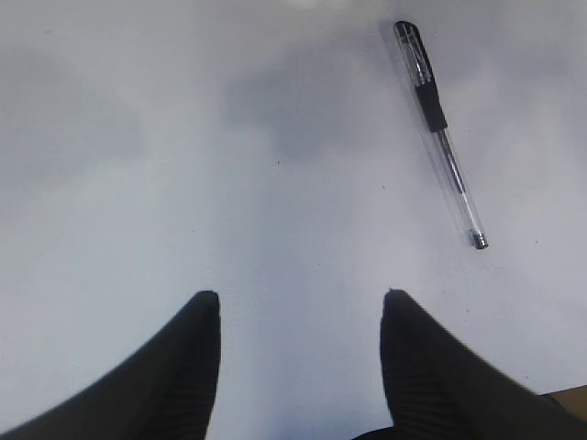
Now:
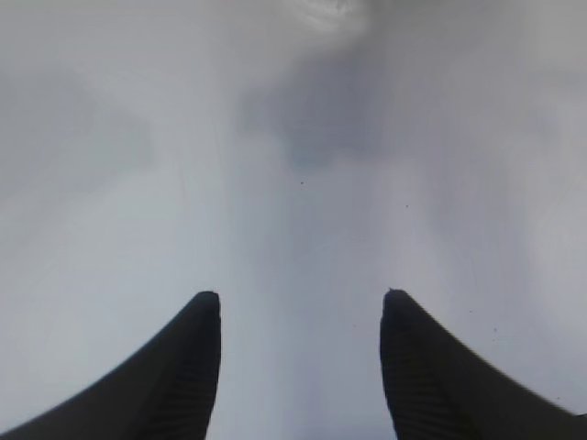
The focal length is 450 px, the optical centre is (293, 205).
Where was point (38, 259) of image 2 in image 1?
[1, 238]
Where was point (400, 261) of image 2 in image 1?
[376, 243]
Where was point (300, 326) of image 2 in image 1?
[275, 308]
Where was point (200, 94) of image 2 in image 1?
[173, 69]
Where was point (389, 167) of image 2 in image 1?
[366, 148]
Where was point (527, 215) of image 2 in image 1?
[502, 199]
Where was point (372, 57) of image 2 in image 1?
[351, 35]
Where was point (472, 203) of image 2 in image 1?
[448, 185]
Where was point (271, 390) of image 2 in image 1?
[246, 372]
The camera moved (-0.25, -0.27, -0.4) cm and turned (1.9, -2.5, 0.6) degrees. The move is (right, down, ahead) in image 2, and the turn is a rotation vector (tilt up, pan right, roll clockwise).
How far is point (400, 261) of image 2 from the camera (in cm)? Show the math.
In image 1: (376, 243)
Lens distortion: small
Without the rotation = (376, 243) rotated by (-1.9, 2.5, -0.6) degrees = (397, 258)
Disparity in x = 397 - 400 = -3 px, too small to triangulate
Depth by eye ≈ 28.2 cm
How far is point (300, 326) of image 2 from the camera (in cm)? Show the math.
In image 1: (275, 308)
Lens distortion: small
Without the rotation = (275, 308) rotated by (-1.9, 2.5, -0.6) degrees = (296, 324)
Disparity in x = 296 - 300 = -4 px, too small to triangulate
Depth by eye ≈ 27.2 cm
